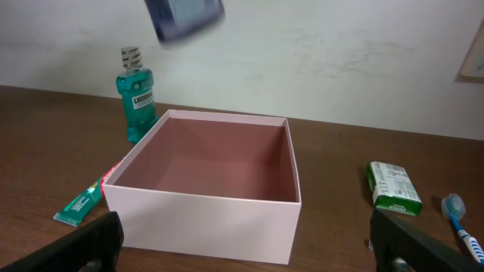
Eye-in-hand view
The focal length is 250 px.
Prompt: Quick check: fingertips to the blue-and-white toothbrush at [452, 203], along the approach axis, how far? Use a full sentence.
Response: In the pointing direction, the distance still to close between the jaws and the blue-and-white toothbrush at [452, 203] is 0.197 m.

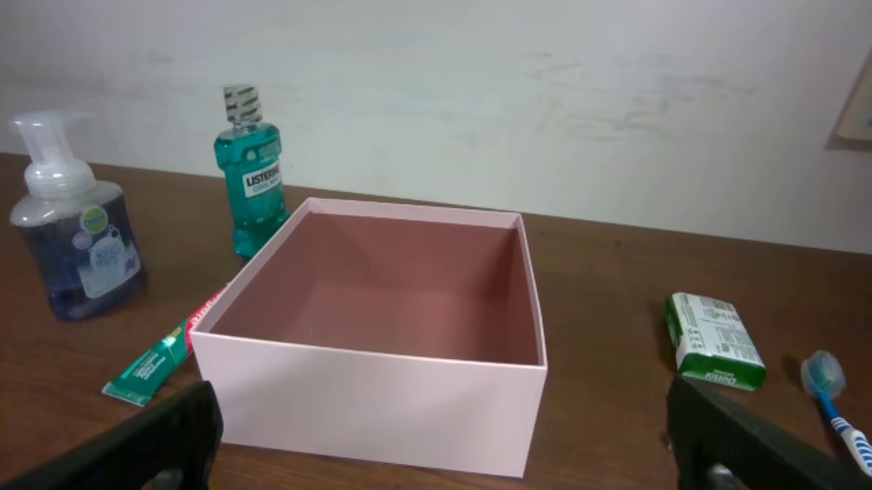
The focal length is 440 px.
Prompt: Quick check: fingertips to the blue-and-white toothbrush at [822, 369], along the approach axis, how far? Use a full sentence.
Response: In the pointing direction, the distance still to close between the jaws and the blue-and-white toothbrush at [822, 369] is 0.193 m.

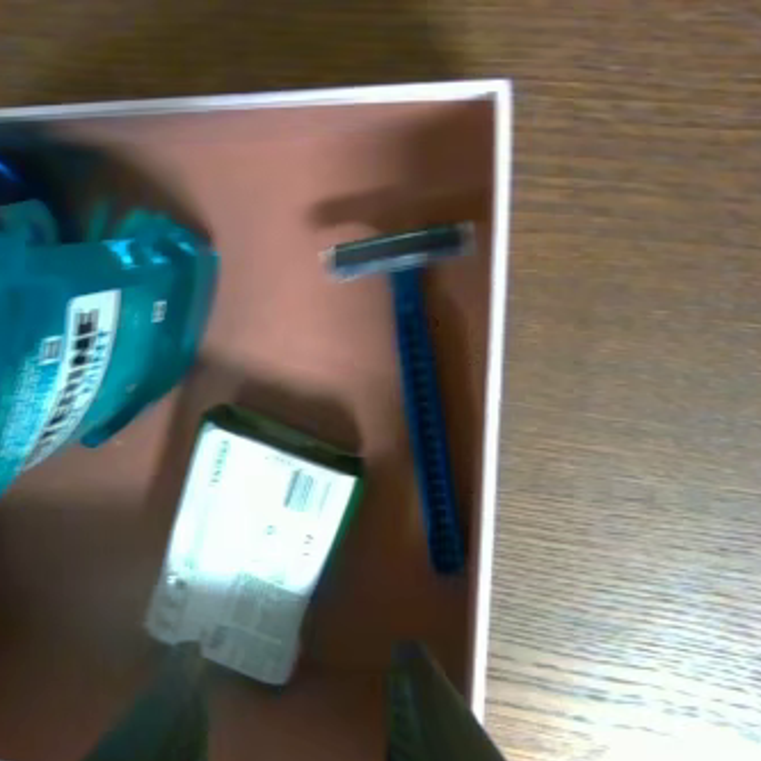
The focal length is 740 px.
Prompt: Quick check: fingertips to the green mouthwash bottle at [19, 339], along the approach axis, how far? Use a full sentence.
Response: In the pointing direction, the distance still to close between the jaws and the green mouthwash bottle at [19, 339] is 0.066 m.

